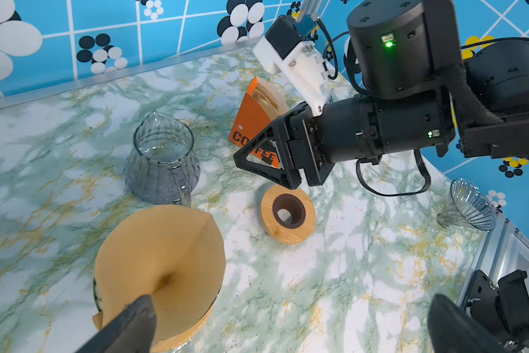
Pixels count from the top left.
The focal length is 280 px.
Are both of these false from the camera's view: 'the brown paper coffee filter seen at (163, 258) is left of the gripper' and 'the gripper is right of the brown paper coffee filter seen at (163, 258)'?
no
Suppose a fan blew on the brown paper coffee filter seen at (163, 258) from the side that faces away from the centre of the picture. Which way would it get pushed, left or right?
right
